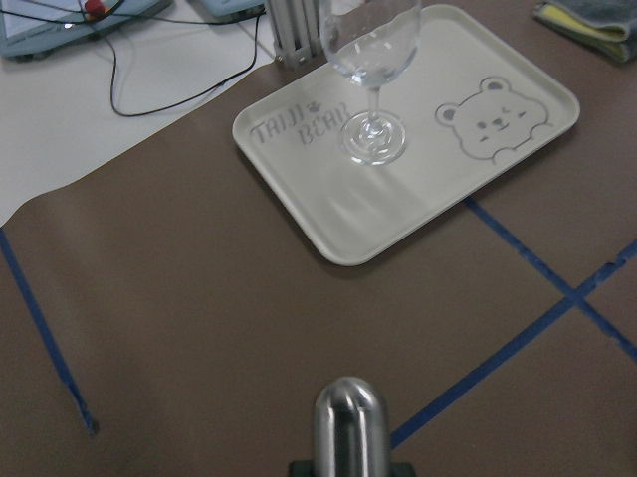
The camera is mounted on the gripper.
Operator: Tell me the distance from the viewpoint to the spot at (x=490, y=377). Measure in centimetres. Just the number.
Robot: 35.5
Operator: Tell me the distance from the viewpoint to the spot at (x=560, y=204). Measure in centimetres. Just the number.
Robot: 39.6
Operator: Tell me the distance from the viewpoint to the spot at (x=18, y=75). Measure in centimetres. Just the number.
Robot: 59.1
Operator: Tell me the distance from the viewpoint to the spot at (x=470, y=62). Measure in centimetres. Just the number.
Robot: 46.6
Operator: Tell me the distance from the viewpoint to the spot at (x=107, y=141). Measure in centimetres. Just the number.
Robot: 49.9
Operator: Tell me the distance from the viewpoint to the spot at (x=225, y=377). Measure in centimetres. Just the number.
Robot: 37.9
